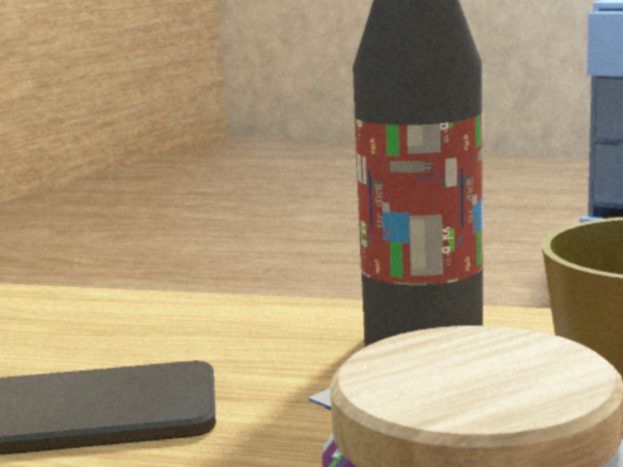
Q1. Quick one: depth of the surface at (205, 325)? Give it in centimetres.
A1. It's roughly 59cm from the lens.

Q2. Work out how far the phone seen at (96, 407) is from the camera's viewpoint. Give it in centimetres.
A2. Roughly 48cm.

Q3. depth of the surface at (472, 193)
Give it in centimetres.
A3. Roughly 51cm.

